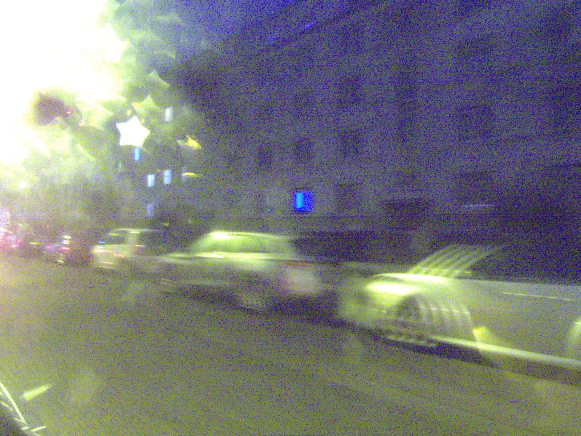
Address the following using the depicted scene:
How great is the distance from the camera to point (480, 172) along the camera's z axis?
16.1 metres

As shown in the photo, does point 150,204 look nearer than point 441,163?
No

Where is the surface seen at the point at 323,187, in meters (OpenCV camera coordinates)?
(2.01, -1.79, 22.07)

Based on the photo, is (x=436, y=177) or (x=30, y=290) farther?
(x=436, y=177)

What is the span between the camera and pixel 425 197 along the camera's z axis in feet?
58.8

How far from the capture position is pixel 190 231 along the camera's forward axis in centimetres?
2331

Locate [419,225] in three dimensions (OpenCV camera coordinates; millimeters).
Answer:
(6533, 342, 18152)

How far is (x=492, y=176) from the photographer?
15959 millimetres

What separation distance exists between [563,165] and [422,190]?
5806mm

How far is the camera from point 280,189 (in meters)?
24.4

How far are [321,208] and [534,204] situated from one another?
12.7 metres

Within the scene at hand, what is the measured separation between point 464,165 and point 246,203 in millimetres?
15298

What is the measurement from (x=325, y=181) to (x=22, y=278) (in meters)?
15.5

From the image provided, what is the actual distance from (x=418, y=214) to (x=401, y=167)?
2.60 meters

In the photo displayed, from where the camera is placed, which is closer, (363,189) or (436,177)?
(436,177)

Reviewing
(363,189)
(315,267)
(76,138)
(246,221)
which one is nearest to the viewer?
(315,267)

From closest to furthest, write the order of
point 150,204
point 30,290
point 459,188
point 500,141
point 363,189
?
point 30,290, point 500,141, point 459,188, point 363,189, point 150,204

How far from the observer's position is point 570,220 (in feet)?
34.0

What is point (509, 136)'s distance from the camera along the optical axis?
50.7 feet

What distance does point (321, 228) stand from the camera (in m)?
22.0

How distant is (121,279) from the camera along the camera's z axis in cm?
998

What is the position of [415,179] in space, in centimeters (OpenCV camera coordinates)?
(644, -193, 1849)

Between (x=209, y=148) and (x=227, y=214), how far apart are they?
21.0 ft
